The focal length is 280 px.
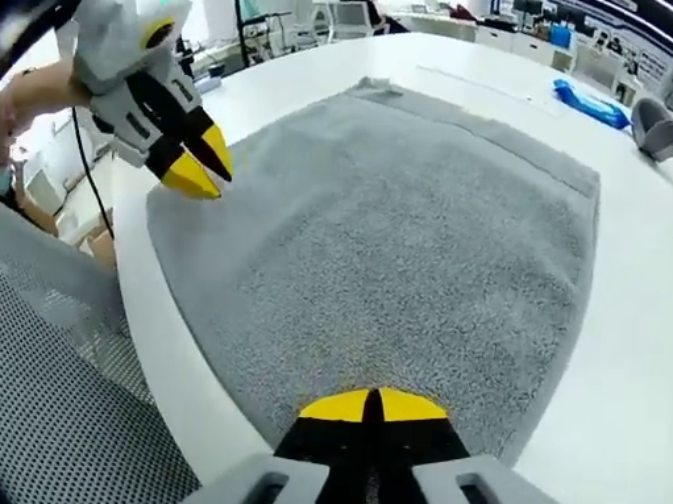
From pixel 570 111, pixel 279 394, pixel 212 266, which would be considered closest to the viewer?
pixel 279 394

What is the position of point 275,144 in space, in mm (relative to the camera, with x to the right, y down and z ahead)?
(-66, -115, 278)

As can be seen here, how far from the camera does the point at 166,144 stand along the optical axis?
165 millimetres

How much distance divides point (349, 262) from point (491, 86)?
448 mm

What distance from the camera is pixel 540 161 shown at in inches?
8.53

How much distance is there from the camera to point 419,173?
8.40 inches

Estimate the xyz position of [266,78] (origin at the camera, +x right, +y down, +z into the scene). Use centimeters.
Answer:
(-16.1, -37.9, 50.9)

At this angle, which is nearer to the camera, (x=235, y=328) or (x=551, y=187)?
(x=235, y=328)

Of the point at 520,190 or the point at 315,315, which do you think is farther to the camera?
the point at 520,190

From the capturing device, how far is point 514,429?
9.2 centimetres

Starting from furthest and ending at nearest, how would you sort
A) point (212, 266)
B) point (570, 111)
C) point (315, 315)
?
point (570, 111)
point (212, 266)
point (315, 315)

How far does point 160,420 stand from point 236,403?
0.193 ft

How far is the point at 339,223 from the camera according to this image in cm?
18.9

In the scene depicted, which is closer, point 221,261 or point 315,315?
point 315,315

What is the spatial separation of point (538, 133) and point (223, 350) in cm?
39.1

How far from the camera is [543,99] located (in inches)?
13.48

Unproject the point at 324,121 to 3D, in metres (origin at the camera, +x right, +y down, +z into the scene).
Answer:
(-0.016, -0.150, 0.296)

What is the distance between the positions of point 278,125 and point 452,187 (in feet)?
0.725

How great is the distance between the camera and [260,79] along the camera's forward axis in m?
0.514

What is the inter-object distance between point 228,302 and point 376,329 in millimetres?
93

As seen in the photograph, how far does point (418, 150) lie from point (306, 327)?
0.608 ft

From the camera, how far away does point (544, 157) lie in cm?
22.0

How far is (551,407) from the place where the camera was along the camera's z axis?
0.093m
